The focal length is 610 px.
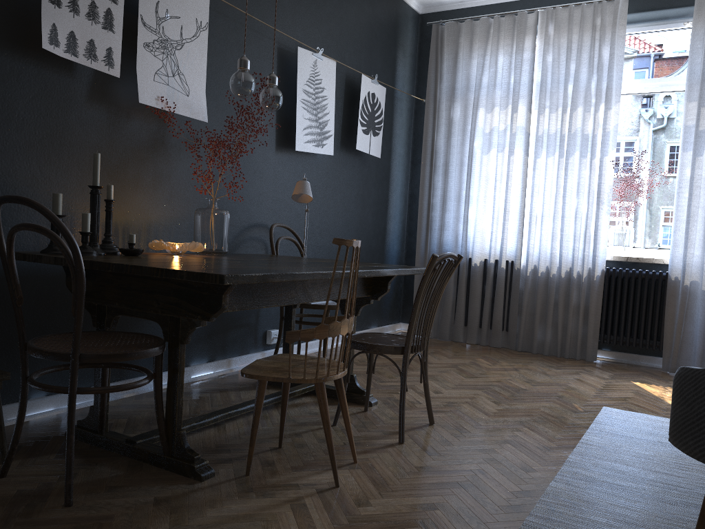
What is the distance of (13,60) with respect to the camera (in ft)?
8.03

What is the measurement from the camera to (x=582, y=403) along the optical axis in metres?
3.44

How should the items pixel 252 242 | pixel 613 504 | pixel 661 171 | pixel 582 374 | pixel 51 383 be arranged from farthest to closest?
pixel 661 171
pixel 582 374
pixel 252 242
pixel 51 383
pixel 613 504

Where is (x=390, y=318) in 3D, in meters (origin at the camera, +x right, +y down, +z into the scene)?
(0.35, 0.41, 5.63)

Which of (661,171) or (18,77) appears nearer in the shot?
(18,77)

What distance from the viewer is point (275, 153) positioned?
395 cm

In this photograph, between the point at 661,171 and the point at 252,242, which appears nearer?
the point at 252,242

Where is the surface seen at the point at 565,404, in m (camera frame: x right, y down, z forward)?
(1.19, 0.73, 3.40)

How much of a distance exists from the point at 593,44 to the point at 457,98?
1151mm

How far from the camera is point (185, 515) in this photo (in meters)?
1.82

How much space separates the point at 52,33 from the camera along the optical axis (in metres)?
2.47

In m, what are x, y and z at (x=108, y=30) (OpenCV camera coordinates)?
(-1.08, -1.08, 2.70)

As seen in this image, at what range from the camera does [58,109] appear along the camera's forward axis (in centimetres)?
263

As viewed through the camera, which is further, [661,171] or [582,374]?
[661,171]

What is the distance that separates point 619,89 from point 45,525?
183 inches

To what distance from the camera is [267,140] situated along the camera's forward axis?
12.7 ft

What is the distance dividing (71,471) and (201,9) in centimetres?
237

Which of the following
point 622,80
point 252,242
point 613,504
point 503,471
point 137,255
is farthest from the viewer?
point 622,80

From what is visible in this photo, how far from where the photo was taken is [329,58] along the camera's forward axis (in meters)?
4.24

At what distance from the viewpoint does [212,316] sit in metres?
2.05

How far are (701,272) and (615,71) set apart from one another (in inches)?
64.0

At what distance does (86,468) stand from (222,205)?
180 cm

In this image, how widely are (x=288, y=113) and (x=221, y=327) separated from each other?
1480mm
